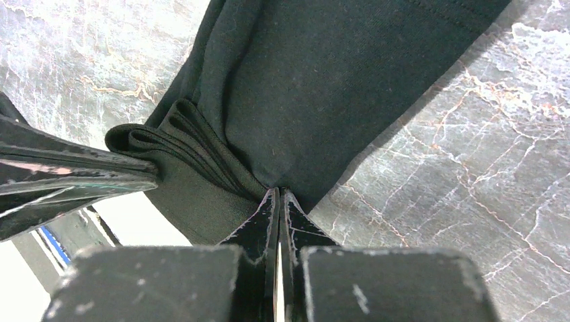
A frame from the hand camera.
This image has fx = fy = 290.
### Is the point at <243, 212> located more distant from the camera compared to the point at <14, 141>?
yep

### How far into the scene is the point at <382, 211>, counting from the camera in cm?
13.5

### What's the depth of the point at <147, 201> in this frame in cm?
20.1

